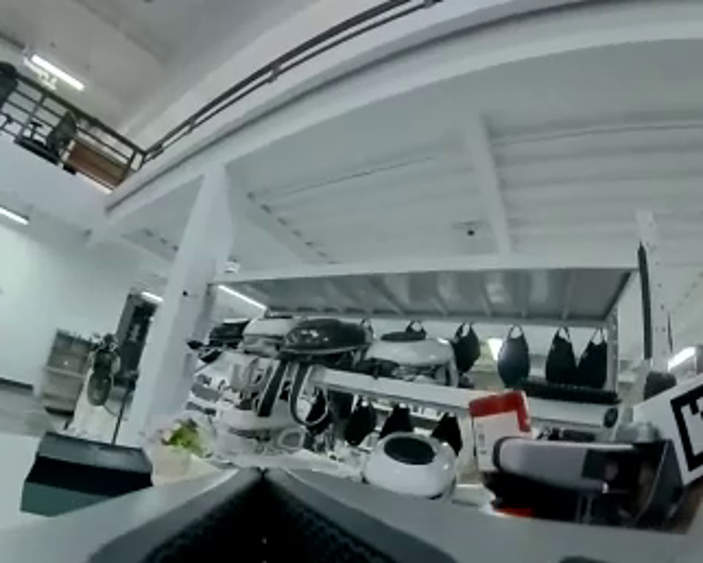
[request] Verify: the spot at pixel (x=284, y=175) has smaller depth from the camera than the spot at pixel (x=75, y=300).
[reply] yes
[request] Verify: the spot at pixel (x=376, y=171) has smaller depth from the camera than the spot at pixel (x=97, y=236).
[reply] yes
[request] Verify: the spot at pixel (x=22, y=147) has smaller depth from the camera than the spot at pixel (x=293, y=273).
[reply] no
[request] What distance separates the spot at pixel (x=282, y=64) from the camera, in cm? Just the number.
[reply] 261
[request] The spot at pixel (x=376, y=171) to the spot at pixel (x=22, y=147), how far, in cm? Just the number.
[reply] 419
